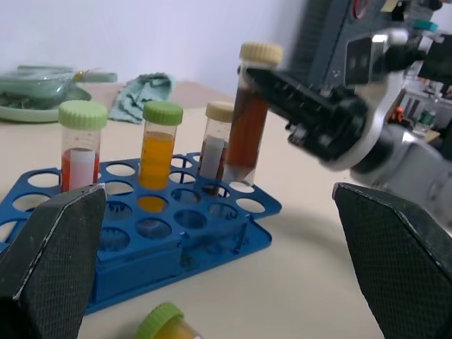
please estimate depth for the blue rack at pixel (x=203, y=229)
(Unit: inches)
Depth: 10.5 inches.

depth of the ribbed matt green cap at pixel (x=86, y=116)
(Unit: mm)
Somewhere near 236 millimeters.

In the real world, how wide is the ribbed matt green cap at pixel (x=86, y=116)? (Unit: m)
About 0.033 meters, judging by the image.

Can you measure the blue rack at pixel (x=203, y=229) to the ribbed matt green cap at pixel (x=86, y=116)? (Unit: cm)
Best guess: 12.2 centimeters.

